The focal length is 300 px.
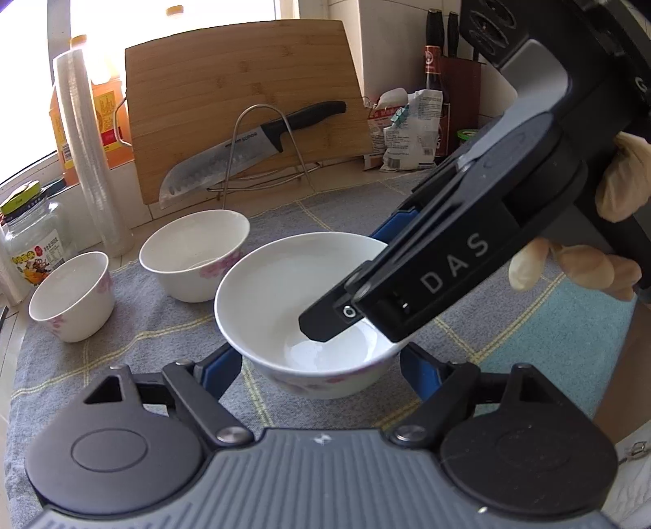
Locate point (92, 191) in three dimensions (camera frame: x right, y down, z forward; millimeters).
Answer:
(-299, -105, 300)

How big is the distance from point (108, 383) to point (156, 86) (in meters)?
0.41

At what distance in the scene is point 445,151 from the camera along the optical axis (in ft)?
1.76

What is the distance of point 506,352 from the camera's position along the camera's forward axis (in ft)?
0.67

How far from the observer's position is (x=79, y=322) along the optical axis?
0.682 ft

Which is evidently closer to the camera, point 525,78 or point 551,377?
point 525,78

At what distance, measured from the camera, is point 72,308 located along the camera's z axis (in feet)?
0.64

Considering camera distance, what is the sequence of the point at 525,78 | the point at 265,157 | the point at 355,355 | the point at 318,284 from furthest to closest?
the point at 265,157 > the point at 318,284 > the point at 355,355 > the point at 525,78

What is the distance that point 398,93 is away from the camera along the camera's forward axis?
501 mm

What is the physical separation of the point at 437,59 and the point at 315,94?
26.0 cm

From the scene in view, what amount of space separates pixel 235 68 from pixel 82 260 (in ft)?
1.06

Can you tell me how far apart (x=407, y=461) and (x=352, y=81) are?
1.636 ft

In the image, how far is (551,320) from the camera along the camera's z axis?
0.22 meters

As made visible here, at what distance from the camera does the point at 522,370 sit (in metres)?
0.08

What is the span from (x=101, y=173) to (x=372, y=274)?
0.39 meters

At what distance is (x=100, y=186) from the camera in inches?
12.01

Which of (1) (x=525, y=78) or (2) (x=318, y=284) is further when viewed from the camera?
(2) (x=318, y=284)

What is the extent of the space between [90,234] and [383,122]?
55.0 cm

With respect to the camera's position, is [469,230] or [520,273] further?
[520,273]

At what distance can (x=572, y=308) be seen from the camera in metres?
0.23

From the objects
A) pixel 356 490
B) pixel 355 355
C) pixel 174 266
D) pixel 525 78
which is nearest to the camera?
pixel 356 490

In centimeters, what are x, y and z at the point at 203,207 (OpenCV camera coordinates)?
(-19.2, -10.4, 44.9)

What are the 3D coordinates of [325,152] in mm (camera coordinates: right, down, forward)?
(1, -176, 425)
